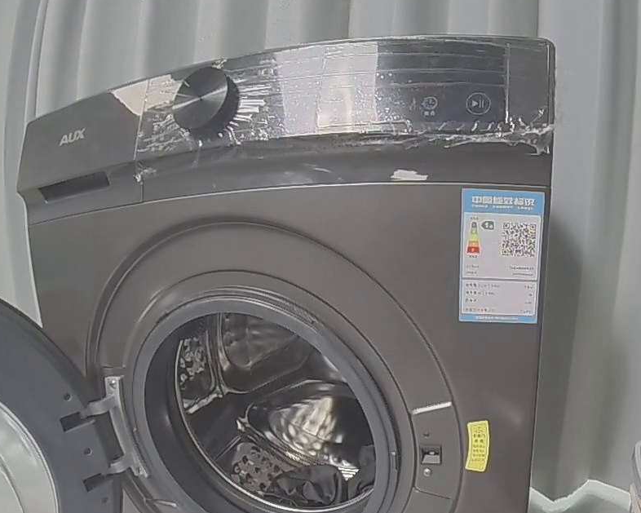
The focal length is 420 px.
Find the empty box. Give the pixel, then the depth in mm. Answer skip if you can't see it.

skip

At which pixel can you see the drum, and how far away, in mm? Answer skip if you can't see it.

<263, 427>, 794 millimeters

